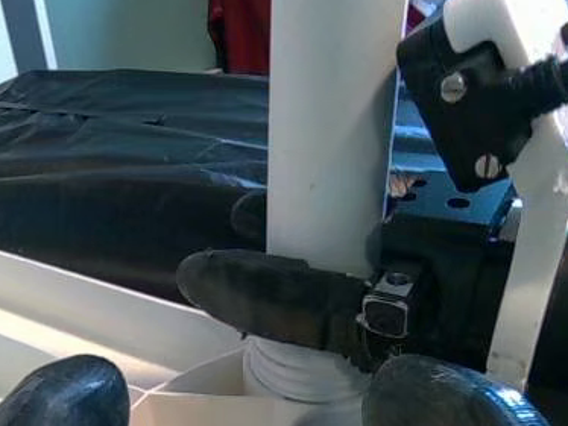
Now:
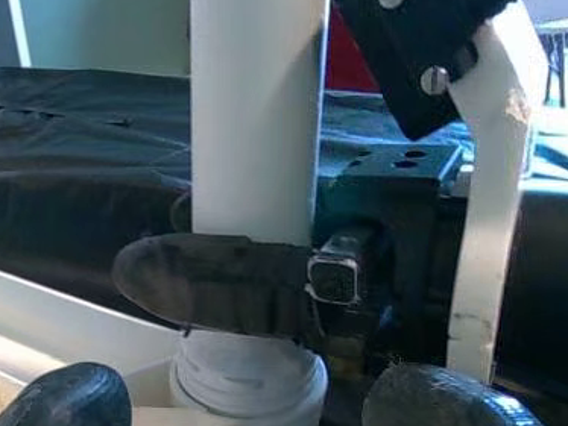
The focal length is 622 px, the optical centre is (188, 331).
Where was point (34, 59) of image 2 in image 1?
[60, 60]
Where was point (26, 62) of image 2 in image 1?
[53, 63]
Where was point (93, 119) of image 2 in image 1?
[128, 118]
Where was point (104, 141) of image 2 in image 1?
[141, 140]
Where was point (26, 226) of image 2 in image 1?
[79, 227]
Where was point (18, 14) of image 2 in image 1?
[46, 17]
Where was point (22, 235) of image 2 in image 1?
[75, 236]
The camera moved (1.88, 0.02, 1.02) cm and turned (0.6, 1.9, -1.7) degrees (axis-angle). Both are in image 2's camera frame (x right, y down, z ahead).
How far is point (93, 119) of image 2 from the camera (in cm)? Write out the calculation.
Match in image 1: (128, 118)
Lens distortion: small
With the camera's turn undone = (128, 118) rotated by (-0.6, -1.9, 1.7) degrees = (114, 123)
Shift in x = 114 − 93 = 21 px
Pixels from centre = 114 − 188 = -74 px
Depth = (focal length × move right − pixels from centre × move ahead) ÷ shift = (622 × 1.88 − (-74) × 1.02) ÷ 21 = (1169.36 − (-75.48)) ÷ 21 = 1244.84 ÷ 21 = 59.3 cm
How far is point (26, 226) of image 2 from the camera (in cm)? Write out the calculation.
Match in image 1: (79, 227)
Lens distortion: small
With the camera's turn undone = (79, 227) rotated by (-0.6, -1.9, 1.7) degrees = (61, 230)
Shift in x = 61 − 26 = 35 px
Pixels from centre = 61 − 188 = -127 px
Depth = (focal length × move right − pixels from centre × move ahead) ÷ shift = (622 × 1.88 − (-127) × 1.02) ÷ 35 = (1169.36 − (-129.54)) ÷ 35 = 1298.9 ÷ 35 = 37.1 cm
